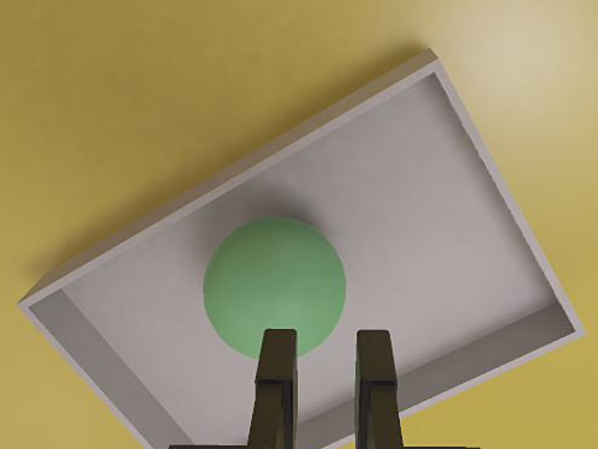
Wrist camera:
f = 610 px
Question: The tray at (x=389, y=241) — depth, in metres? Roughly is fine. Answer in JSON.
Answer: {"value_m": 0.23}

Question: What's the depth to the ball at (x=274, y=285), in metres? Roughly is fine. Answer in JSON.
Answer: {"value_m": 0.19}

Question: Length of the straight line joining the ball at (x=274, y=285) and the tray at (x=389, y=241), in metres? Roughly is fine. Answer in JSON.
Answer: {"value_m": 0.06}

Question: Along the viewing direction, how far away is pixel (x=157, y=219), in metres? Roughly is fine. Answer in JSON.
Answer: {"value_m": 0.22}

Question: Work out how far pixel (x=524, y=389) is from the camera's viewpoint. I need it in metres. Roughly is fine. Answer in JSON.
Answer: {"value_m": 0.26}

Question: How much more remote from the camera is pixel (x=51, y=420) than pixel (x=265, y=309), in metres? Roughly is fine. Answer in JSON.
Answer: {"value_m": 0.09}

